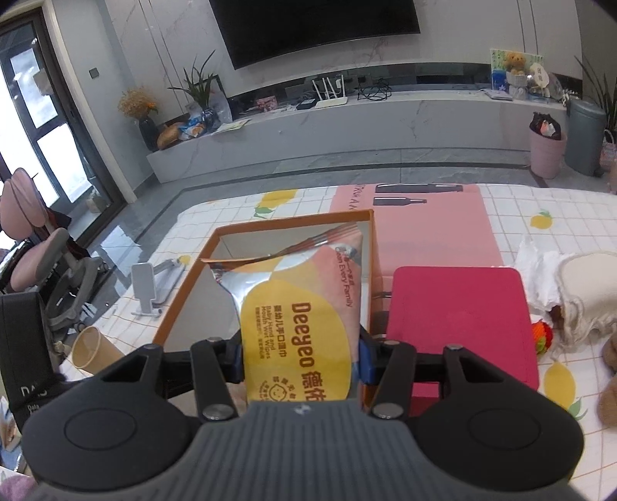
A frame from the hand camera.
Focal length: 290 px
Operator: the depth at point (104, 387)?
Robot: About 0.06 m.
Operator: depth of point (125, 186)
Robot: About 2.10 m.
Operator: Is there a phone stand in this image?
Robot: Yes.
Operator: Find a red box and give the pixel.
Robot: (459, 320)
